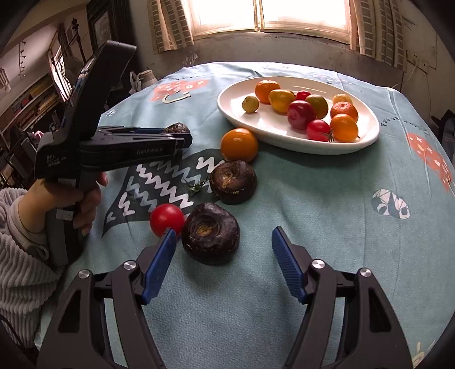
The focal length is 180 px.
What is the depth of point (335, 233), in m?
0.120
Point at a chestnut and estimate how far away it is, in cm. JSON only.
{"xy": [178, 128], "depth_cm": 20.6}
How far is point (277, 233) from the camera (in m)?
0.108
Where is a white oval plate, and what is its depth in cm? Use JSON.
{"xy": [367, 139], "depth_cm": 14.5}
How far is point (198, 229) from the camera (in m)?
0.122
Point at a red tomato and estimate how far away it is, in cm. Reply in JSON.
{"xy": [167, 218], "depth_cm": 13.2}
